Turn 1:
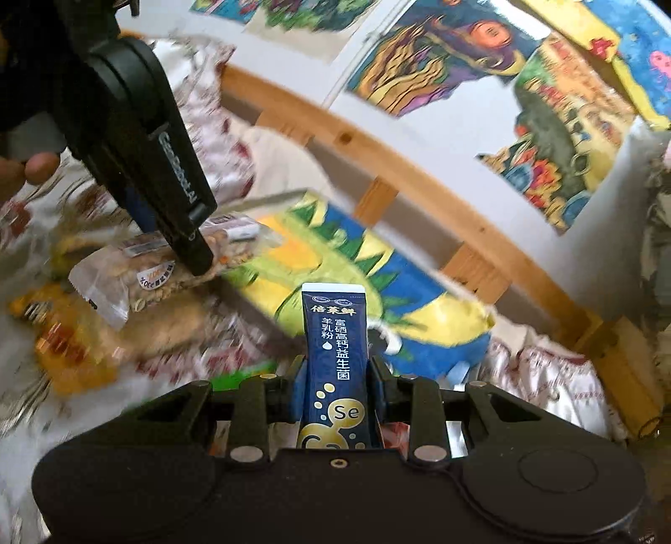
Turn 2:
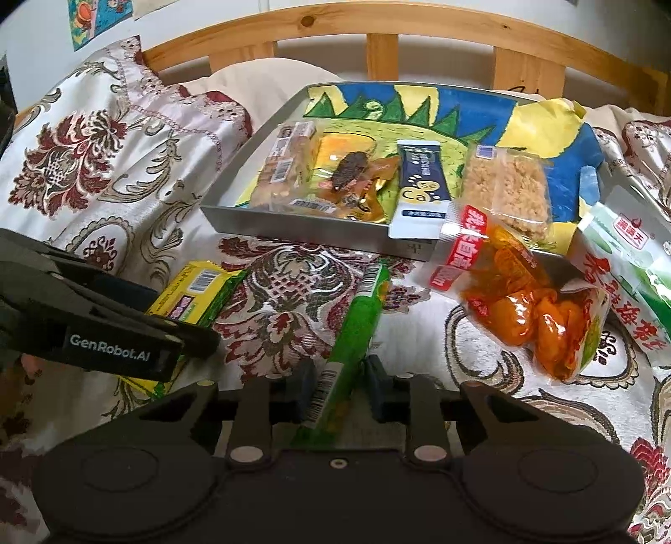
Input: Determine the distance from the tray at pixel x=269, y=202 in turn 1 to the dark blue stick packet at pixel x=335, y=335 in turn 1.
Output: 34.1 centimeters
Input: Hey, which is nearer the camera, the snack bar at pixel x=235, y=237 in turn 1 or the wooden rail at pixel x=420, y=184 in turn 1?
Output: The snack bar
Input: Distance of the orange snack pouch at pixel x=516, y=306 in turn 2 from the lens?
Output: 15.2 centimeters
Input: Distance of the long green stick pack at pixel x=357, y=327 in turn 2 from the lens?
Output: 15.1 centimeters
